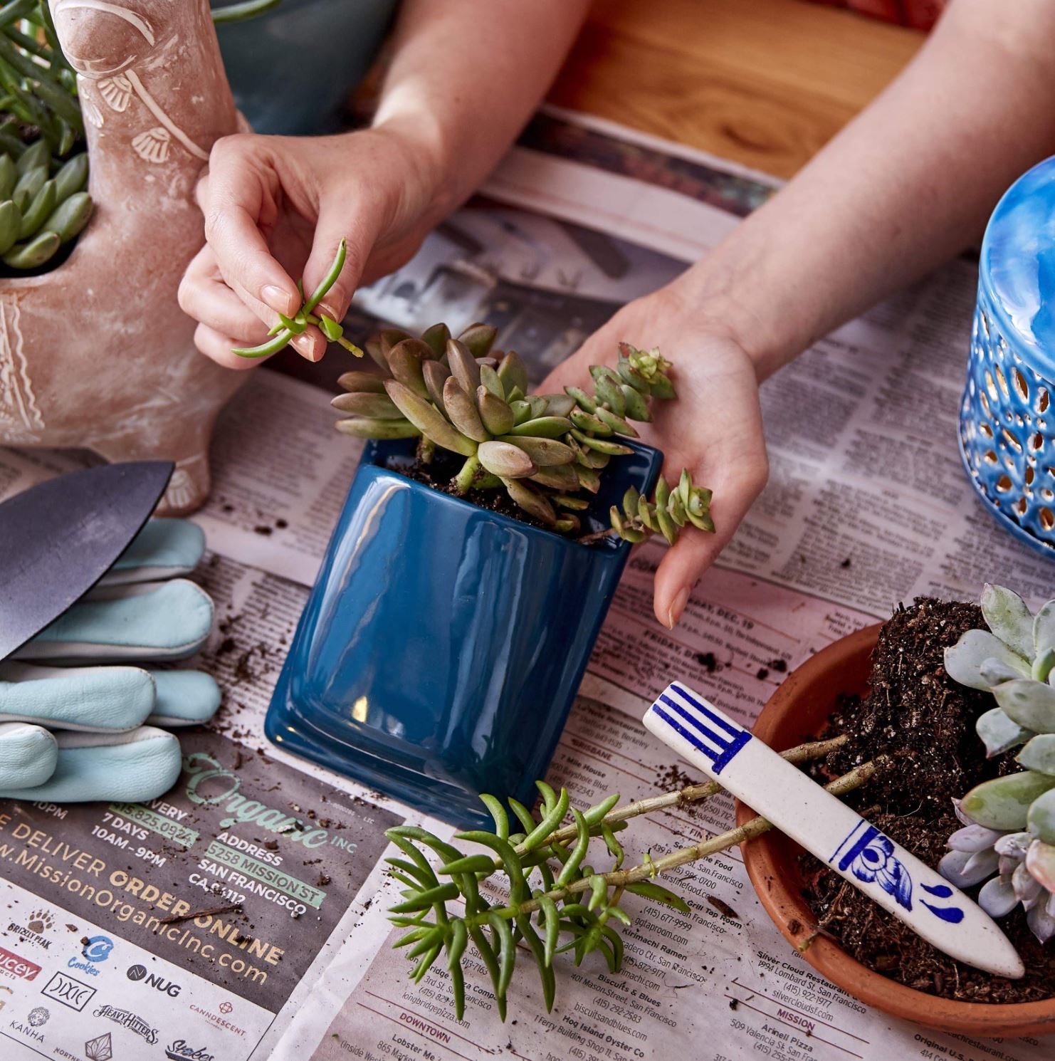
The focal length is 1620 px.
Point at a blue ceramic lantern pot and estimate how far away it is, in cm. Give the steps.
Pixel: (446, 641)
Edge pixels: (335, 768), (634, 447)
Apparent span = √((634 - 335)² + (768 - 447)²) = 439 px
Actual span ≈ 14.8 cm
Depth = focal length × actual span / apparent span = 1620 × 14.8 / 439 = 54.6 cm
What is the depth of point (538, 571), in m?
0.539
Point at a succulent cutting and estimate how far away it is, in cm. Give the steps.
Pixel: (546, 881)
Edge pixels: (394, 944), (873, 770)
Apparent span = √((873 - 394)² + (944 - 770)²) = 510 px
Actual span ≈ 15.8 cm
Depth = focal length × actual span / apparent span = 1620 × 15.8 / 510 = 50.2 cm
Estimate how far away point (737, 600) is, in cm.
62.6
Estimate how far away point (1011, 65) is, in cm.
65.4
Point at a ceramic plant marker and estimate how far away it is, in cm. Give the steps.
Pixel: (829, 832)
Edge pixels: (658, 701), (1020, 975)
Apparent span = √((1020 - 658)² + (975 - 701)²) = 454 px
Actual span ≈ 13.9 cm
Depth = focal length × actual span / apparent span = 1620 × 13.9 / 454 = 49.6 cm
